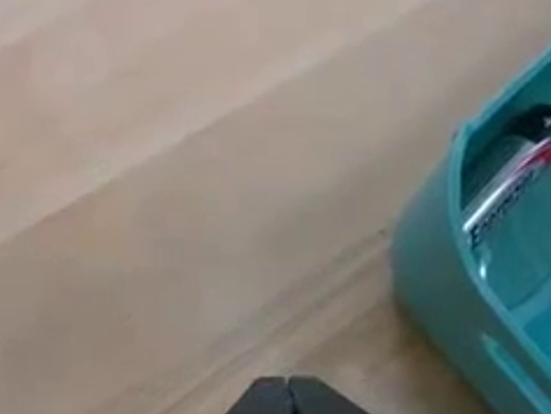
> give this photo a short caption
teal container at the edge of a light wood-look surface
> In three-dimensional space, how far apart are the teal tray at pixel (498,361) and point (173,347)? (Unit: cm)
7.8
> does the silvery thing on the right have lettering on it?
yes, dark lettering
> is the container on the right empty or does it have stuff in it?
it has some stuff in it.
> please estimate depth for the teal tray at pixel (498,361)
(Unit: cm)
15.5
